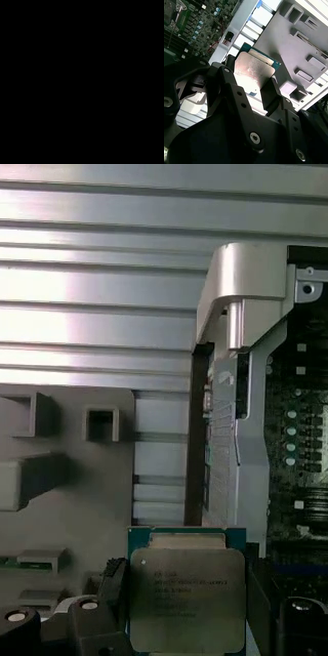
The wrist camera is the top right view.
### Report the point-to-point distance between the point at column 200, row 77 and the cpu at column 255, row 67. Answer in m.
0.061 m

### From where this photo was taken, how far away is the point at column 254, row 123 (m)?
0.073 m

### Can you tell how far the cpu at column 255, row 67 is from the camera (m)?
0.142 m

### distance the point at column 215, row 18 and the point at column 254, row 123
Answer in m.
0.296 m

